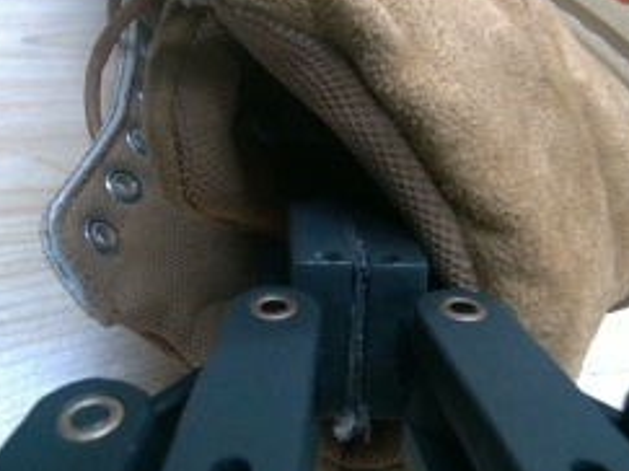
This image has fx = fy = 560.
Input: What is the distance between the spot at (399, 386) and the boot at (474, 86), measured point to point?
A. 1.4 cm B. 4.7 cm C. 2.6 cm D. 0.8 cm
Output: B. 4.7 cm
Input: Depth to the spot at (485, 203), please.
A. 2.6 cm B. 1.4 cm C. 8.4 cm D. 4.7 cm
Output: C. 8.4 cm
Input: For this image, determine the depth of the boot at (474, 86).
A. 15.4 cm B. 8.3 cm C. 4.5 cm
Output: B. 8.3 cm
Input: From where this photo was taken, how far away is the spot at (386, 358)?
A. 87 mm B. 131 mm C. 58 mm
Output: A. 87 mm
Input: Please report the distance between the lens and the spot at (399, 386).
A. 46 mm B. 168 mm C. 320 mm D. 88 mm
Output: D. 88 mm
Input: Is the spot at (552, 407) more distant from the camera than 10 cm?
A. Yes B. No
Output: B. No
